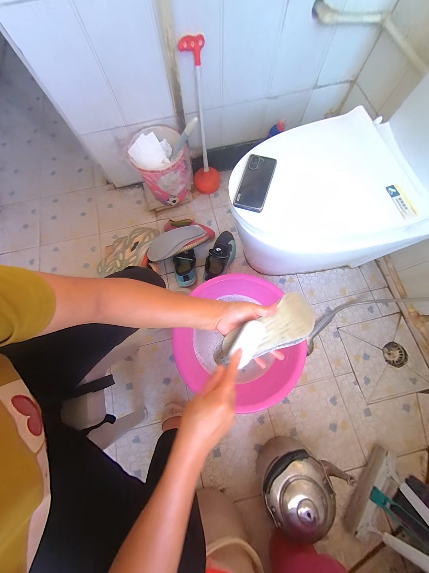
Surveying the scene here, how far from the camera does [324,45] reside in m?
0.65

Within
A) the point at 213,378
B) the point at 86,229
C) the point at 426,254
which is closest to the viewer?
the point at 213,378

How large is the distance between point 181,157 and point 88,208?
2.076ft

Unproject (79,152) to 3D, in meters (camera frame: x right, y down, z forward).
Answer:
(-0.826, -0.815, 1.108)

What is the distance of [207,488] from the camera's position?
0.64 m

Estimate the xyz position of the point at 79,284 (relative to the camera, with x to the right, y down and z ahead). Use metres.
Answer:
(-0.195, -0.003, 0.263)

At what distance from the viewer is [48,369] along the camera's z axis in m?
0.38

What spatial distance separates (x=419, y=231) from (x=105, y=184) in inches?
52.62

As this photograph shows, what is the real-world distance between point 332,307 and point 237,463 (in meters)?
0.73

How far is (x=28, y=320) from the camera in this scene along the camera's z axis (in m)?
0.19

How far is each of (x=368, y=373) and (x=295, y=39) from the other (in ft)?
4.14

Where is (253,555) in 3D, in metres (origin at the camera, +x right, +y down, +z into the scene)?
(0.098, 0.679, 0.460)

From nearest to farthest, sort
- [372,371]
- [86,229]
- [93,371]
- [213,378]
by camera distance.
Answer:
[213,378] → [93,371] → [372,371] → [86,229]

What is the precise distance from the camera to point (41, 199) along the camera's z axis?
103.0 cm

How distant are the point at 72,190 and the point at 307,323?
135.1 cm

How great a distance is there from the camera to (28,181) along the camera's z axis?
3.643ft

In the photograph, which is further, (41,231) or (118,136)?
(41,231)

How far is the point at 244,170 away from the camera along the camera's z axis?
1.587 ft

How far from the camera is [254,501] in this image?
0.63 metres

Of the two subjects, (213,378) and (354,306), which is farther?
(354,306)

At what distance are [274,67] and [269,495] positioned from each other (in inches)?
56.39

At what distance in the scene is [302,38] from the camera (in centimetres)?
61.9

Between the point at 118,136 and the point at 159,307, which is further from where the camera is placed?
the point at 118,136
